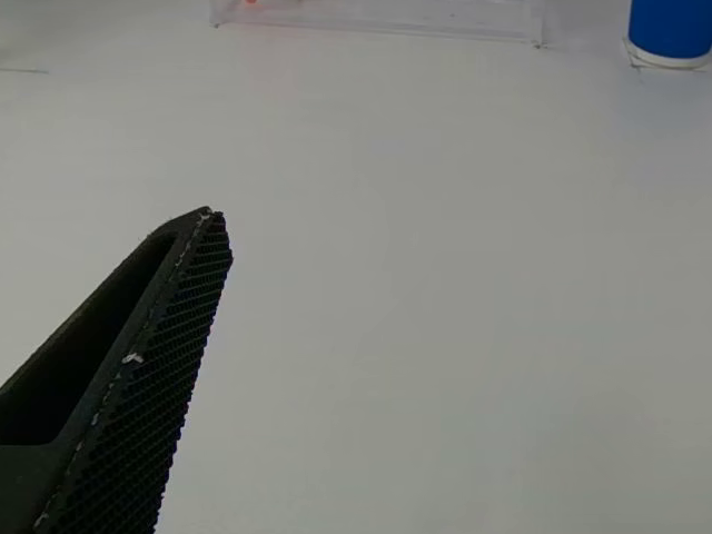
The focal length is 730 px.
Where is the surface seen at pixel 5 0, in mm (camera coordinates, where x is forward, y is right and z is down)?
(566, -257, -198)

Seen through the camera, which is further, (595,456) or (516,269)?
(516,269)

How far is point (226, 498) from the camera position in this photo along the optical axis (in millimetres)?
240

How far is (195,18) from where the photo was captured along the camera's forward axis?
538 mm

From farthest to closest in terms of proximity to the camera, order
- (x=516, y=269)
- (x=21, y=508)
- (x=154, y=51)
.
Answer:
(x=154, y=51) → (x=516, y=269) → (x=21, y=508)

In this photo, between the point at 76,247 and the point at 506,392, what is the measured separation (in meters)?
0.202

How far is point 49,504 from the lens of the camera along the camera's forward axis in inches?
2.98

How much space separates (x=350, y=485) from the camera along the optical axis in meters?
0.242

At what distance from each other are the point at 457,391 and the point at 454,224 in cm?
10.3

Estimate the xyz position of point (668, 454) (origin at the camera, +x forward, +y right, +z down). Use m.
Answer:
(0.245, 0.110, 0.066)

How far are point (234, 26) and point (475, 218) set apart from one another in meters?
0.272

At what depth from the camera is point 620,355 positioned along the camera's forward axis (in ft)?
0.919

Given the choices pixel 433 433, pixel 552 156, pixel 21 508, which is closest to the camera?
pixel 21 508

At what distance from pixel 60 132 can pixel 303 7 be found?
0.665 ft

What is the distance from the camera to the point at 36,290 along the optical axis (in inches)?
12.55

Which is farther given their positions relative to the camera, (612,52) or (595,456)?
(612,52)

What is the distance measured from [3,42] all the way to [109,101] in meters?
0.120

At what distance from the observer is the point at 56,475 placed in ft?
0.253

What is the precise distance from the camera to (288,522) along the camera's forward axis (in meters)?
0.232

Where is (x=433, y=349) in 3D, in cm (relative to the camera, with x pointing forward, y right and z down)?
(28.6, 3.1, 3.3)

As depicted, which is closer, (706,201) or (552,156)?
(706,201)

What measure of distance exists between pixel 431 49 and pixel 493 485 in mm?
344

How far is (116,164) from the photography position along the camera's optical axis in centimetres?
39.3
